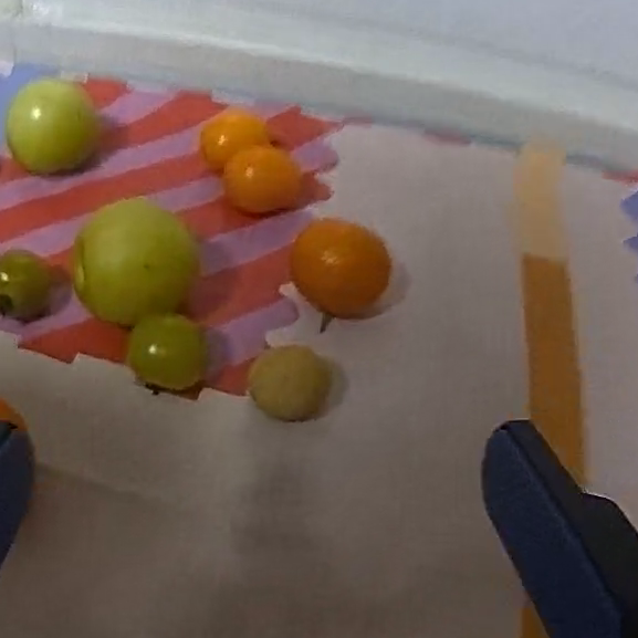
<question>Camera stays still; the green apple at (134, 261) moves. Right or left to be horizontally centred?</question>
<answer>Right</answer>
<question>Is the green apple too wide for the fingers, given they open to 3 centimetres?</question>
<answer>Yes</answer>
